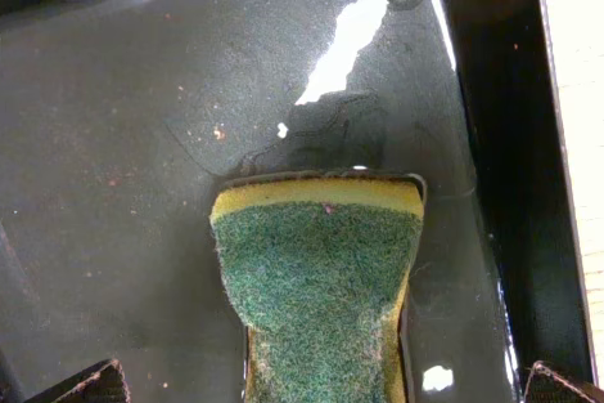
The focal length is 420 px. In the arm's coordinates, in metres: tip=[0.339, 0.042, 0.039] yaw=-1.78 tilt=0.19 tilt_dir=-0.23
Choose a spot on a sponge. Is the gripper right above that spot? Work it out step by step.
Sponge: at (321, 309)
Going straight down, the gripper lands at: (323, 356)
Gap right in the image ≈ -0.001 m
Gap up in the image ≈ 0.012 m
Image right, in the arm's axes = (cos(yaw), sin(yaw)) = (cos(-1.78), sin(-1.78)) = (-0.208, -0.978)
Image up, in the arm's axes = (-sin(yaw), cos(yaw)) = (0.978, -0.208)
Move = gap right × image right + gap up × image up = -0.001 × (-0.208, -0.978) + 0.012 × (0.978, -0.208) = (0.012, -0.002) m
New position = tip + move = (0.339, 0.042) + (0.012, -0.002) = (0.351, 0.040) m
Length of the move = √(0.012² + (-0.002)²) = 0.012 m
Lined up (within 0.02 m)? 0.012 < 0.02, so yes
